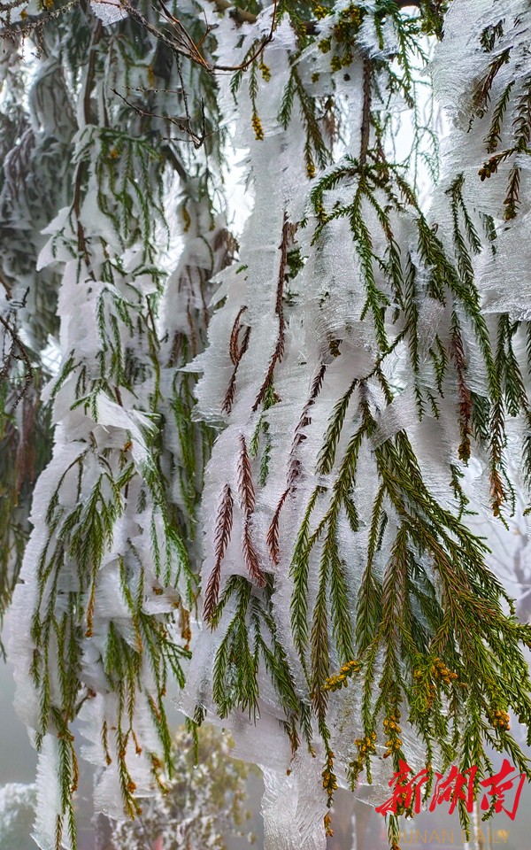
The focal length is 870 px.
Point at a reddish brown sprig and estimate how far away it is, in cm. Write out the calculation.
Position in the image: (293, 466)
Edges: (273, 563), (321, 363)
Apparent span = sqrt((321 - 273)^2 + (563 - 363)^2) = 206 px
Actual span ≈ 18.0 cm
Distance = focal length * actual span / apparent span = 870 * 18.0 / 206 = 76.0 cm
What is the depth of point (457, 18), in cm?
77.4
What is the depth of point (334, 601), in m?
0.735
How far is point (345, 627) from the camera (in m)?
0.729
